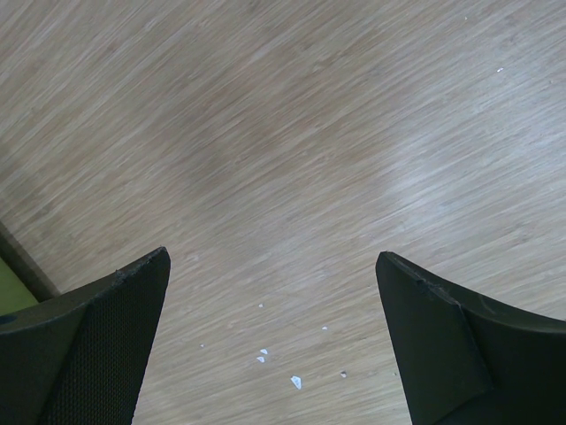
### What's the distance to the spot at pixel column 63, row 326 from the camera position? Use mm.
76 mm

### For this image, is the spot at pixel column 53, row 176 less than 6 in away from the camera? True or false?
False

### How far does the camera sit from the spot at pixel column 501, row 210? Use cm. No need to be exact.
25 cm

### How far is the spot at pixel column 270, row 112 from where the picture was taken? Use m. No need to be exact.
0.25 m

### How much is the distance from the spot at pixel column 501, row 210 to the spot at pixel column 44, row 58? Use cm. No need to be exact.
36 cm

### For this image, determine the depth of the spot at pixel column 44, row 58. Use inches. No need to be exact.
11 in

